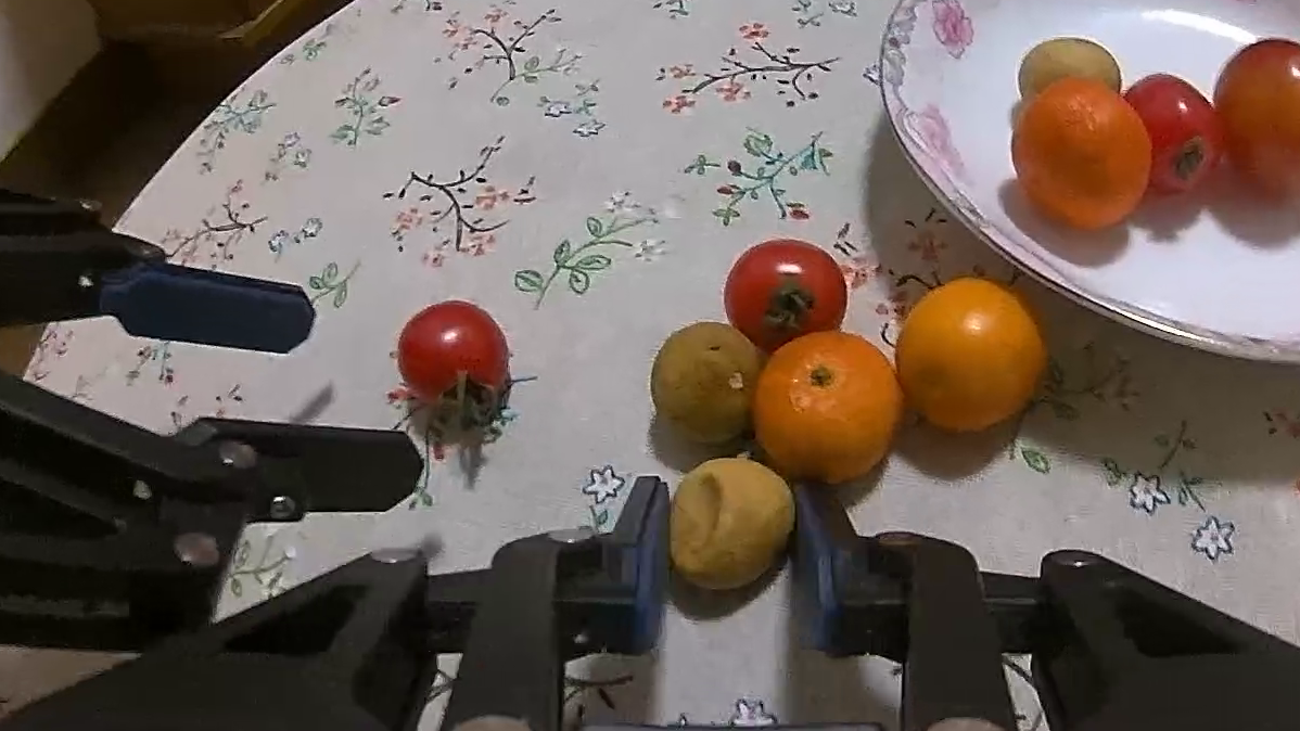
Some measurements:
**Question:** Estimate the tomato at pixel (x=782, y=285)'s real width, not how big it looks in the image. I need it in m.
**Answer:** Something like 0.027 meters.

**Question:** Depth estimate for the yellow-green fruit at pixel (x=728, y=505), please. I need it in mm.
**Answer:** The yellow-green fruit at pixel (x=728, y=505) sits about 151 millimeters away.

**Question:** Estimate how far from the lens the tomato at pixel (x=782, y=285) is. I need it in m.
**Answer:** Depth: 0.177 meters.

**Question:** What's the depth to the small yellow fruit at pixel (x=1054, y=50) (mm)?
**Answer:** That's 200 millimeters.

